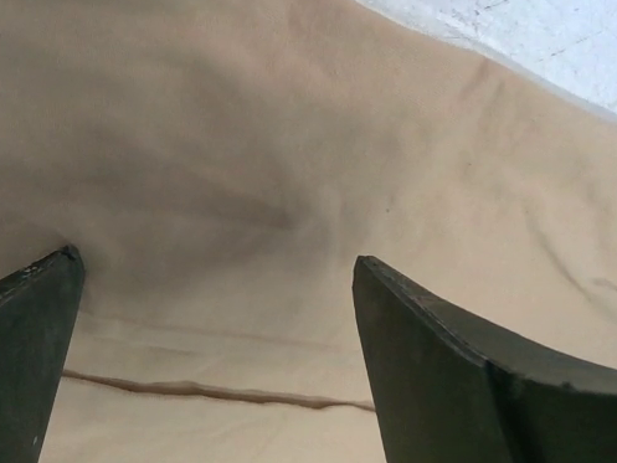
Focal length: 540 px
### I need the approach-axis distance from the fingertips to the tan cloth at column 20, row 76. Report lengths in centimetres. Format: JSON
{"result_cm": 2.1}

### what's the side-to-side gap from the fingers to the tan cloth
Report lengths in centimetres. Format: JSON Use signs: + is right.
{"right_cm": -4.5}

